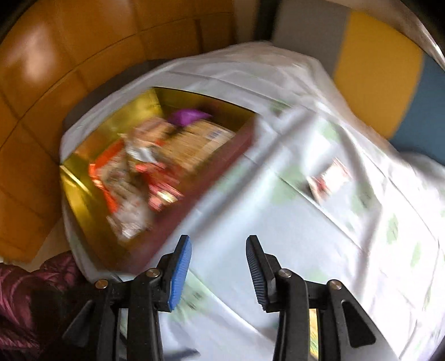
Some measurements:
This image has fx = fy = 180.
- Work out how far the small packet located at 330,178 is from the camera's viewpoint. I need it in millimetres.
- ~226mm
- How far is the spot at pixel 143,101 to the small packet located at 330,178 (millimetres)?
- ~366mm
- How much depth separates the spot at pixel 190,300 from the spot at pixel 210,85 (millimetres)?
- ~240mm
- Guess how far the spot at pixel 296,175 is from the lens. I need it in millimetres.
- ~237mm
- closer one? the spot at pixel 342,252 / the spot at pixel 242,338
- the spot at pixel 242,338
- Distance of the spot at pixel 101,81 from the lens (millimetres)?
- ~586mm
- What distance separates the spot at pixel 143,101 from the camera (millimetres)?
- ~304mm
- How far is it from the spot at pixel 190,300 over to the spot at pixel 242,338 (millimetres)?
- ~75mm
